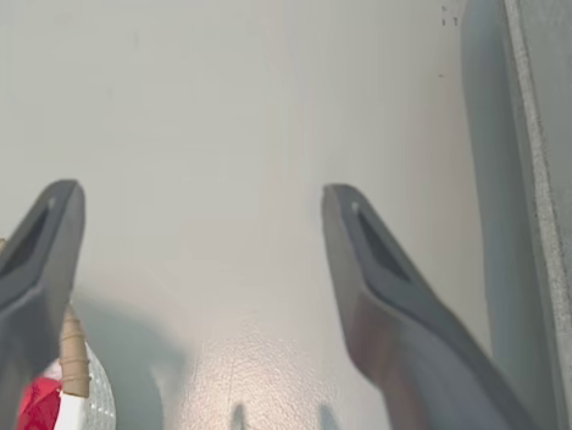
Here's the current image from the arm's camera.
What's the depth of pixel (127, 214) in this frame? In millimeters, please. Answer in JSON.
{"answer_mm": 412}
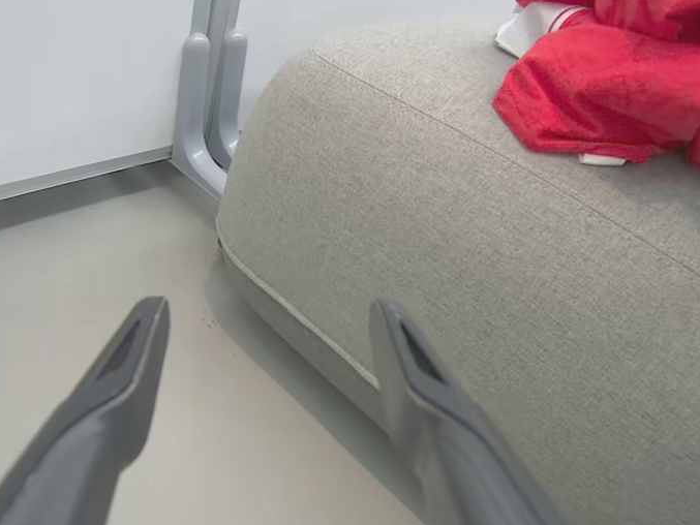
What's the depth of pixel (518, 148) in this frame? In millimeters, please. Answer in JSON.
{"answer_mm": 381}
